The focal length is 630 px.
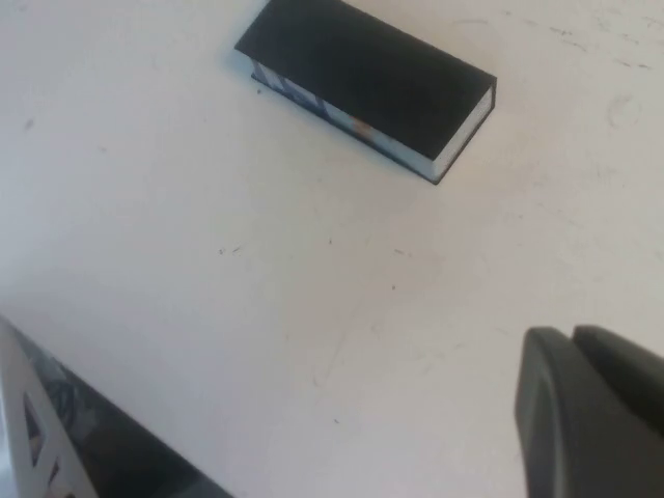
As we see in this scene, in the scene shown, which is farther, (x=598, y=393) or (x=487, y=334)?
(x=487, y=334)

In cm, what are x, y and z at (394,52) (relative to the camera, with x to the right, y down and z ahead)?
(4.2, -13.8, 41.5)

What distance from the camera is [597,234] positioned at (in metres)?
0.389

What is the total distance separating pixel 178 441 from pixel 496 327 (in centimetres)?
21.7

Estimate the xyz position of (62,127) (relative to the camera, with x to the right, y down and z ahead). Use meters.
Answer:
(-0.216, -0.109, 0.513)

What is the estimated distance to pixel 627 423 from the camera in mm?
85

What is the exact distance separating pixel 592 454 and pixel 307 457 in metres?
0.332

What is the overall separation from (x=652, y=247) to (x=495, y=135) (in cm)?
11.8

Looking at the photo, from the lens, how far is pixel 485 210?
40.7 centimetres

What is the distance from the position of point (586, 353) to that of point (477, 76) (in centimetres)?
32.3

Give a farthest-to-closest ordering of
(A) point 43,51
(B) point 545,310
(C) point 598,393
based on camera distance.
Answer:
(A) point 43,51 → (B) point 545,310 → (C) point 598,393

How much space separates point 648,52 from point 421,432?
0.279 meters

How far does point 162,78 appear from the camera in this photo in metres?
0.499

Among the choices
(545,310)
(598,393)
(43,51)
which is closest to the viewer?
(598,393)

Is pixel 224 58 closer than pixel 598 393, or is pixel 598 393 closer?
pixel 598 393

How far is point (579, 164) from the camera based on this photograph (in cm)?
39.9

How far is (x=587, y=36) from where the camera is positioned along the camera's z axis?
1.362 ft

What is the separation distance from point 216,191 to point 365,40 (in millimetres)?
147

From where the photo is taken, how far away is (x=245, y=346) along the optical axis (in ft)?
1.379

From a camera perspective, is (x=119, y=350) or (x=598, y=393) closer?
(x=598, y=393)

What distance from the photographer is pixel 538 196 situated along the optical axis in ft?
1.318

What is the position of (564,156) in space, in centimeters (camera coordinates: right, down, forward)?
(14.9, -6.7, 40.2)

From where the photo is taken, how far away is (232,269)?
1.432 ft
